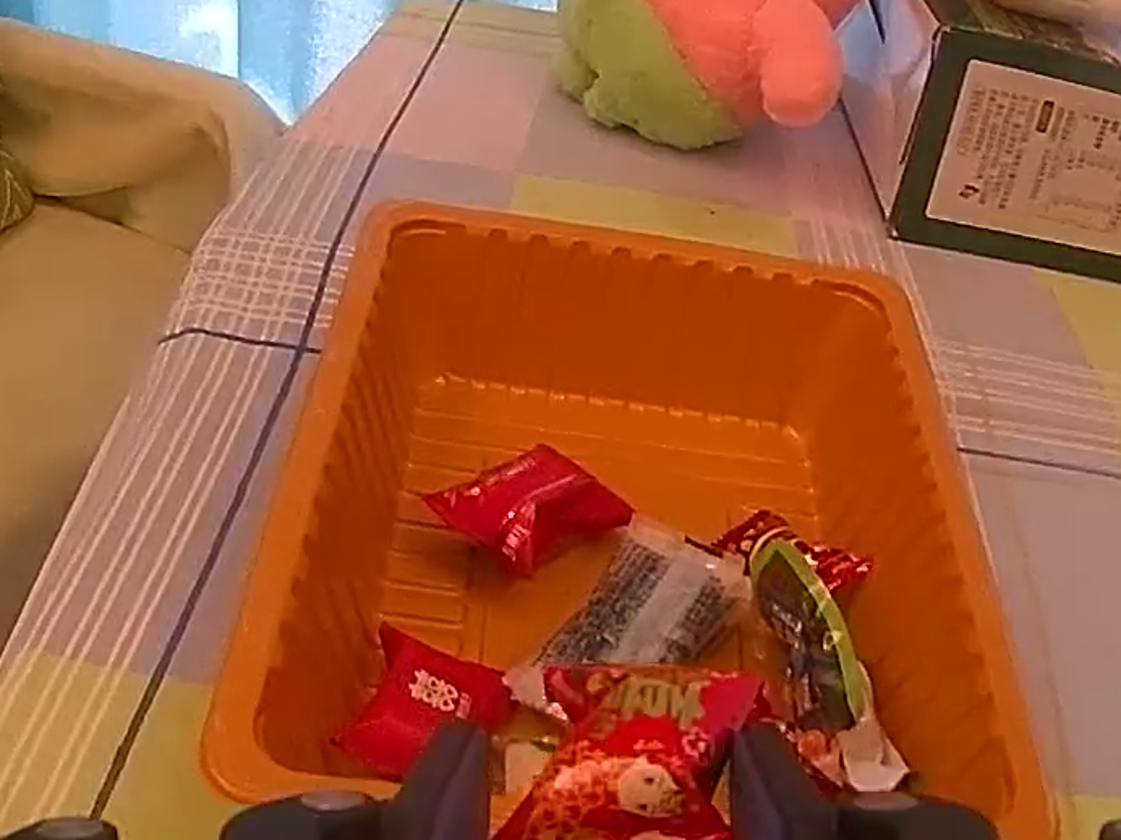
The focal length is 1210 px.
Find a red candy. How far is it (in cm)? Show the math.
Position in the image: (533, 502)
Edges: (504, 461), (553, 552)
Size in pixels = sqrt((553 - 504)^2 + (552 - 461)^2) = 103 px
True size: about 3.5 cm
Depth = focal length * true size / size in pixels = 1210 * 3.5 / 103 = 41.1 cm
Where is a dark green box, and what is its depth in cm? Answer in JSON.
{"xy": [1011, 136], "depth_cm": 60.8}
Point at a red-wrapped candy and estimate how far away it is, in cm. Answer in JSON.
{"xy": [614, 837], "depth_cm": 14.5}
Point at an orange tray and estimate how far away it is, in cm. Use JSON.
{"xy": [723, 386], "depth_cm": 49.6}
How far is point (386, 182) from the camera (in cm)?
60.7
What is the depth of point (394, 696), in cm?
33.2
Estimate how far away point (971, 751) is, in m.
0.32
